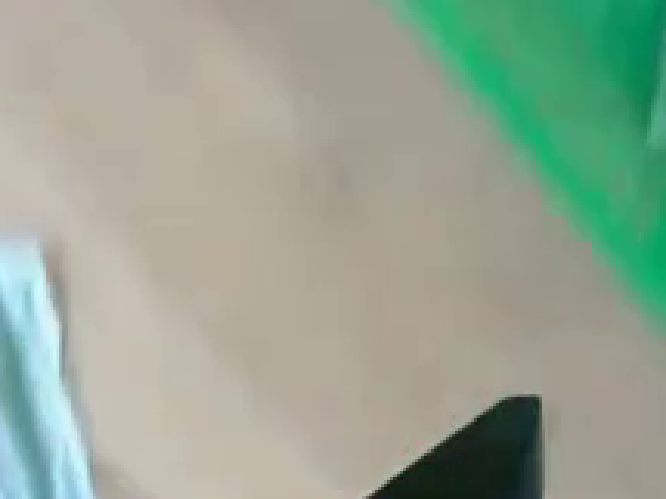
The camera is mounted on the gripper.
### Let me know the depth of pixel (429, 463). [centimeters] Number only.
8.5

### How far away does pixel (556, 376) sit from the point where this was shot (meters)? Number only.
0.237

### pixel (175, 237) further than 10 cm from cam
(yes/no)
Yes

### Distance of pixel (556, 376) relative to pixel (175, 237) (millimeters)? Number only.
99

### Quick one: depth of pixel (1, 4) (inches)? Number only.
10.2

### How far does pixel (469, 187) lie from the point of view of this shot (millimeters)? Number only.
231

